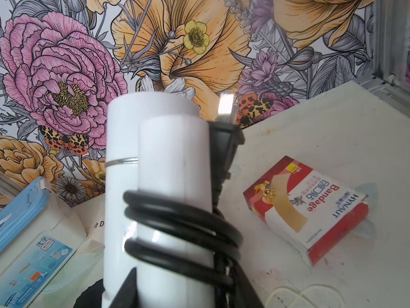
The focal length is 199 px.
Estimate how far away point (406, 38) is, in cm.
40.0
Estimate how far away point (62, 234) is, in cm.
54.8
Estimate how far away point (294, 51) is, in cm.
46.2
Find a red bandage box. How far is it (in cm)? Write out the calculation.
Location: (306, 209)
Endpoints: (276, 233), (330, 178)
Size in the image = √((330 - 276)² + (233 - 178)²) = 77 px
Physical size ≈ 11.0 cm
Depth = focal length × physical size / size in the image = 199 × 11.0 / 77 = 28.4 cm
